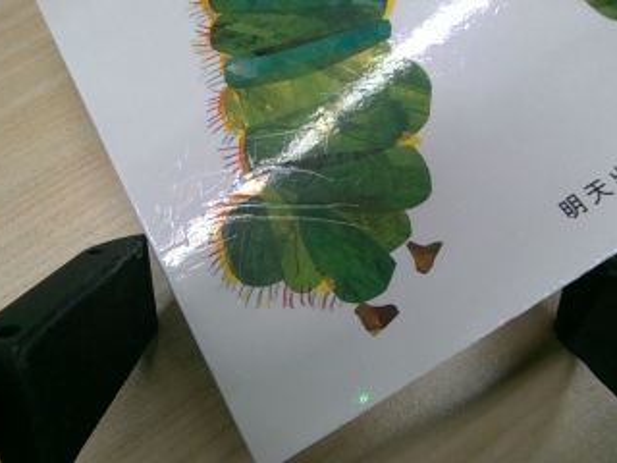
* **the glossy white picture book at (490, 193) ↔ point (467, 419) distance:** 5.0 cm
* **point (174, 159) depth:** 8.6 cm
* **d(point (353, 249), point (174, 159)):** 4.1 cm
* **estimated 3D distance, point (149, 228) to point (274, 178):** 2.7 cm
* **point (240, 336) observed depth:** 7.5 cm
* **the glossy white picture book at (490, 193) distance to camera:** 7.6 cm
